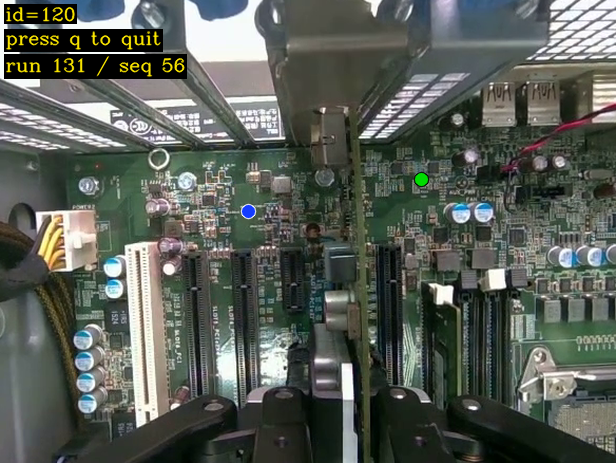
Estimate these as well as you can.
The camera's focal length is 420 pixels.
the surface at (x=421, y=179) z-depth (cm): 17.7
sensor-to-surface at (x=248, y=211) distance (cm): 17.7
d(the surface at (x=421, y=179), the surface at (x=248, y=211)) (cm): 7.5
